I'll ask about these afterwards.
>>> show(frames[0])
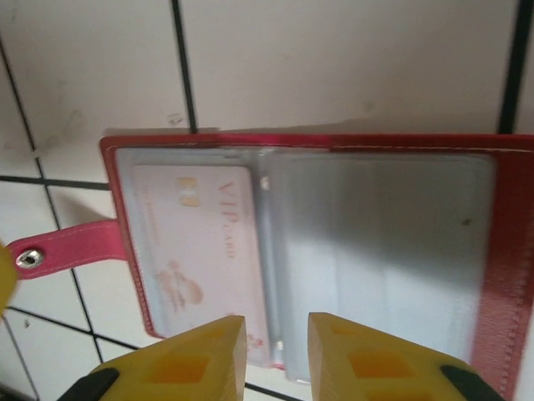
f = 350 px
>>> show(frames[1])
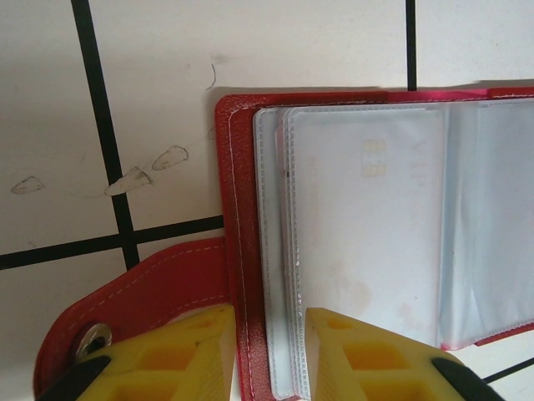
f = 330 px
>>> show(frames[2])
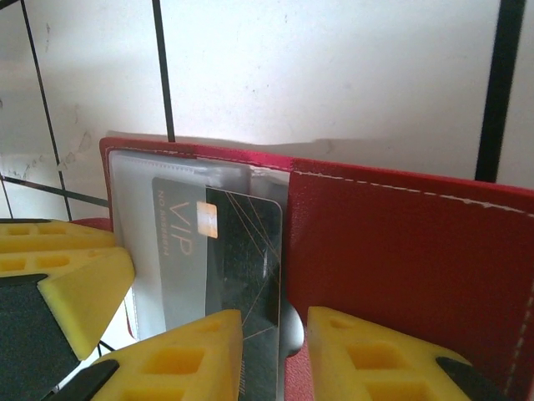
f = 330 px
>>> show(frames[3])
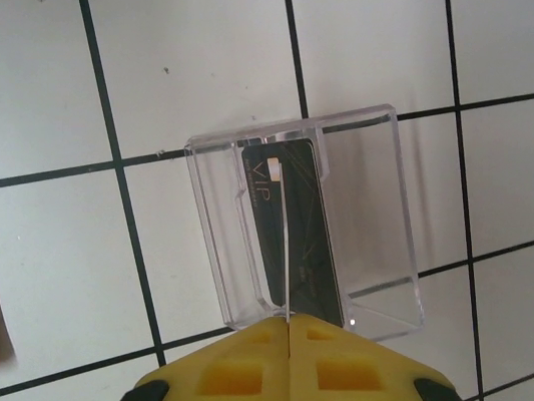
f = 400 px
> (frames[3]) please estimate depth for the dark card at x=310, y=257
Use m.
0.178 metres
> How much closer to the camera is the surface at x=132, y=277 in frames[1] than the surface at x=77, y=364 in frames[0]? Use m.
0.145 metres
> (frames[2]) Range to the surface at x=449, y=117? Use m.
0.070 metres
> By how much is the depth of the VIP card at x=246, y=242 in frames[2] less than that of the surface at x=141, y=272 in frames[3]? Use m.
0.108 metres
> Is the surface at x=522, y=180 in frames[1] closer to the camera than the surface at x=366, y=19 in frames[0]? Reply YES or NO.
NO
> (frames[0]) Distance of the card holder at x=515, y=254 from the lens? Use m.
0.092 metres
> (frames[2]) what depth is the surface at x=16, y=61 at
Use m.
0.180 metres
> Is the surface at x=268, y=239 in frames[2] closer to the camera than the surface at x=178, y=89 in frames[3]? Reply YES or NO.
YES
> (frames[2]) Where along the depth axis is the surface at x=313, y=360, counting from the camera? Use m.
0.084 metres
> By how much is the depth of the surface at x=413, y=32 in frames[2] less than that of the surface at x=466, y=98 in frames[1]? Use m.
0.051 metres
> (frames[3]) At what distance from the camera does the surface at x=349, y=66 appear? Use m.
0.219 metres
